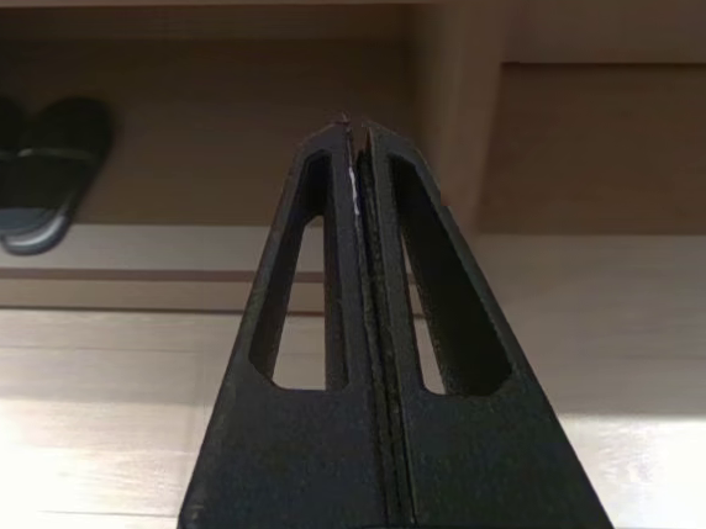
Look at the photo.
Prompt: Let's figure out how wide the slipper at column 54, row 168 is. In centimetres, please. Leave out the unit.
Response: 10.1

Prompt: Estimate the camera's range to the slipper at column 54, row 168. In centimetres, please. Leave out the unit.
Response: 100.2

